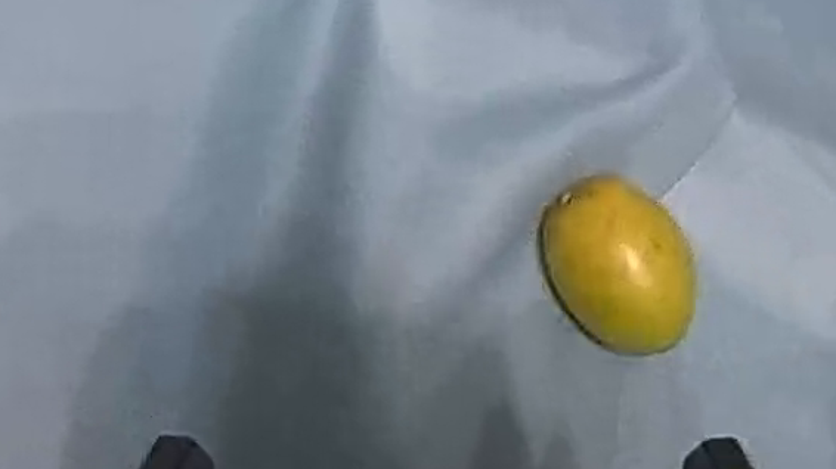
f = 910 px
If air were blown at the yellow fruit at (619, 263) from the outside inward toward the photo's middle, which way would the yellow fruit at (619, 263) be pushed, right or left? left
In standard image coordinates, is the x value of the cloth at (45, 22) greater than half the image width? no
